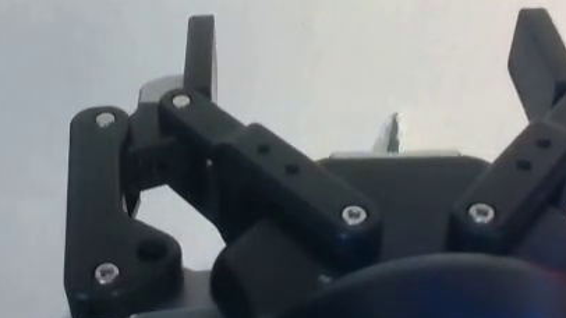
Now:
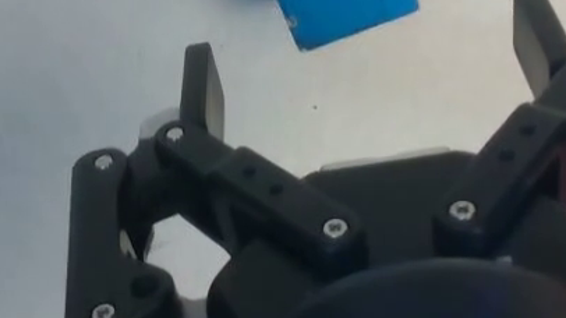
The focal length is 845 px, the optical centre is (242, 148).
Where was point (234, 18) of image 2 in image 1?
out of view
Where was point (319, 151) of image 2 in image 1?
out of view
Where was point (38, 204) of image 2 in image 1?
[105, 19]
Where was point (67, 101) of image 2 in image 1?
out of view
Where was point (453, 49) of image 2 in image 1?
out of view
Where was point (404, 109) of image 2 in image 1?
out of view
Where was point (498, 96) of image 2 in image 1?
out of view
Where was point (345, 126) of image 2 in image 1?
out of view
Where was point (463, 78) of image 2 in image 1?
out of view
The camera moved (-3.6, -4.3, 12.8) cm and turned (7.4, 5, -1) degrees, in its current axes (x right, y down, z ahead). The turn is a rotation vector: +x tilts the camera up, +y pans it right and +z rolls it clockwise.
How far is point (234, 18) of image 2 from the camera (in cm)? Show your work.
Same point in image 1: out of view, so can't triangulate
Depth: about 37.2 cm
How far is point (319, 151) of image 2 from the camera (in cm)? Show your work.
Same point in image 1: out of view, so can't triangulate
Depth: about 42.0 cm
